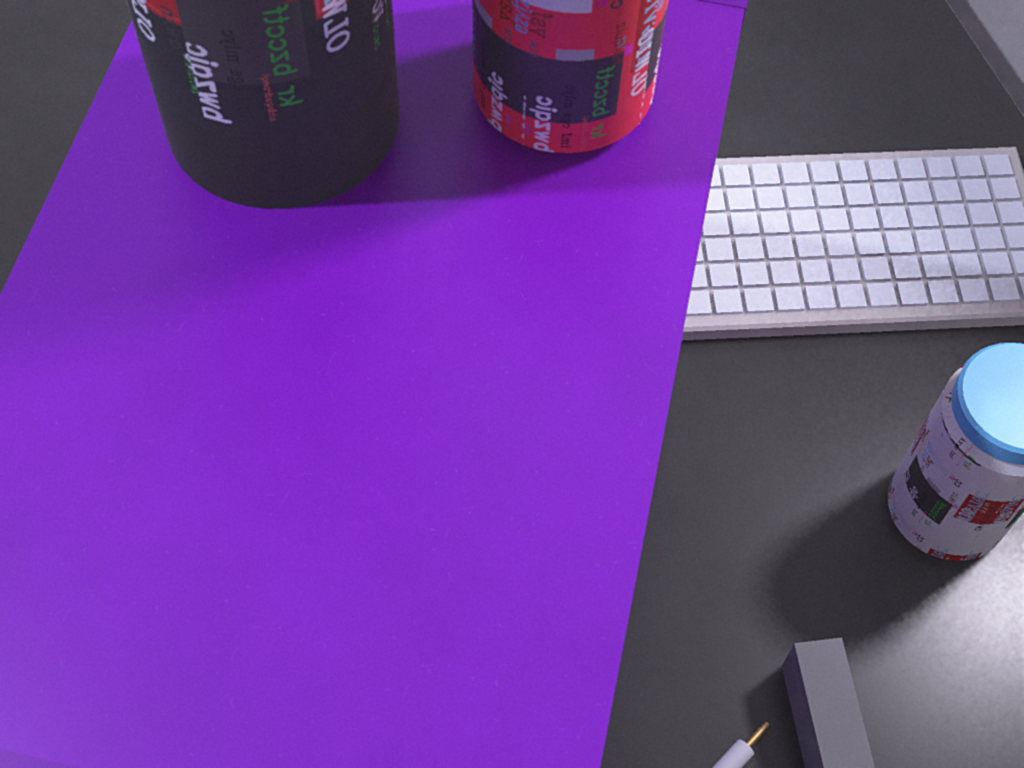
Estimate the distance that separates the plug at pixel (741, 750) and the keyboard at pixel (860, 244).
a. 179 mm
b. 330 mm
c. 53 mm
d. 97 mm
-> b
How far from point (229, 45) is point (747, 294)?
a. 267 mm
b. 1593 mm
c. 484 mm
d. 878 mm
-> c
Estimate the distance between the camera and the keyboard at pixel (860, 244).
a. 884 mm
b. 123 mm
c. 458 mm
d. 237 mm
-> a
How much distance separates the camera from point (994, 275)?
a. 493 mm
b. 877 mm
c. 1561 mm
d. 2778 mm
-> b
